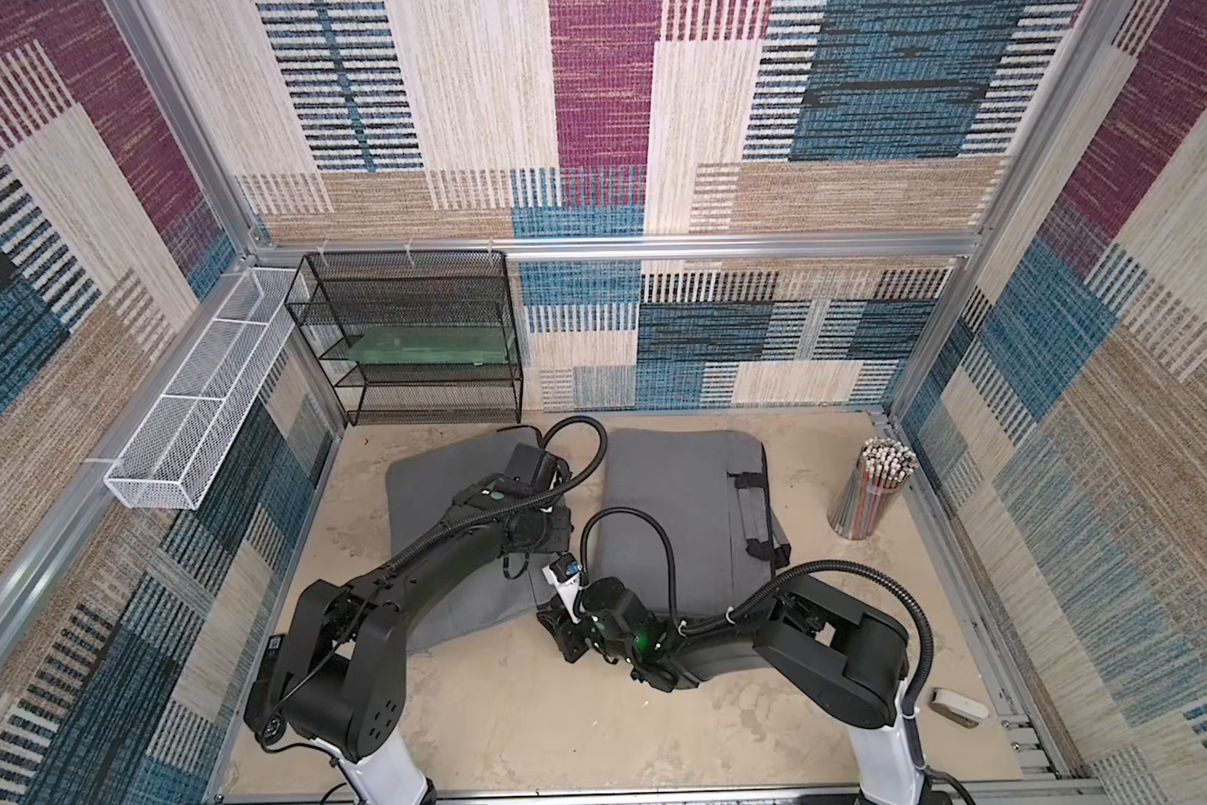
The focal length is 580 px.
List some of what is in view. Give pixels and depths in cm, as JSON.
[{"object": "green tray on shelf", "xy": [433, 346], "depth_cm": 95.1}, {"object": "white eraser block", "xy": [964, 711], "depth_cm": 81.5}, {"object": "cup of pencils", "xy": [883, 466], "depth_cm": 90.0}, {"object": "black wire mesh shelf", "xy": [405, 336], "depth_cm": 99.6}, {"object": "white wire mesh basket", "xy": [166, 459], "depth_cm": 71.3}]
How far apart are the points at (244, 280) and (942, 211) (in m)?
1.113
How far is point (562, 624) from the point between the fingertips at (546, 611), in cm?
10.5
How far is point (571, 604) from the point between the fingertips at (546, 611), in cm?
12.2
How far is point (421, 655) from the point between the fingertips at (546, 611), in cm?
20.4
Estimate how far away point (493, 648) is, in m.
0.911
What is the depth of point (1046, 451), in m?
0.864
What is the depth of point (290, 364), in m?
1.095
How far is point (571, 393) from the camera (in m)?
1.235
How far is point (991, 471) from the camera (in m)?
0.987
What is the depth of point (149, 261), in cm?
74.4
